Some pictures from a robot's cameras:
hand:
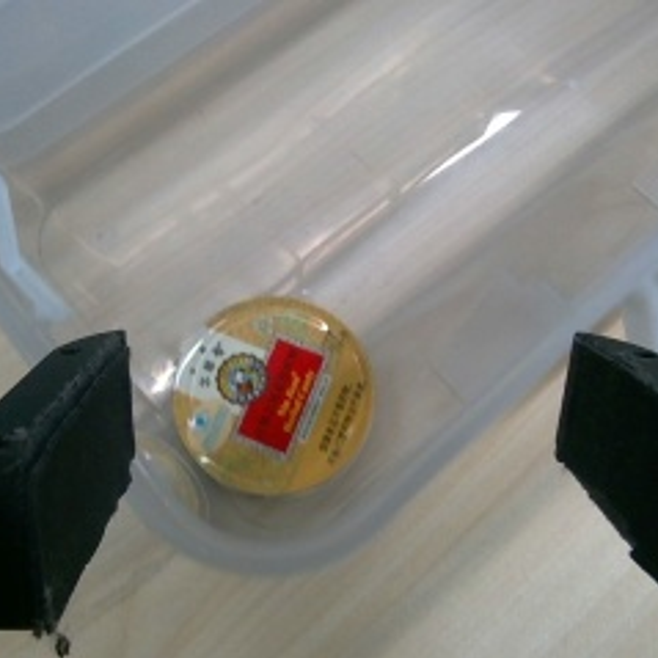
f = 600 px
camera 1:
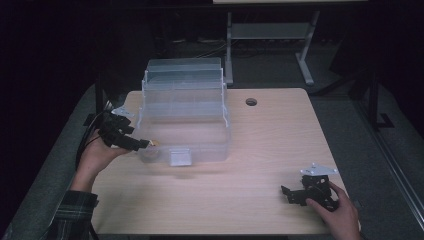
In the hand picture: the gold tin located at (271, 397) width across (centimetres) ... 6.8
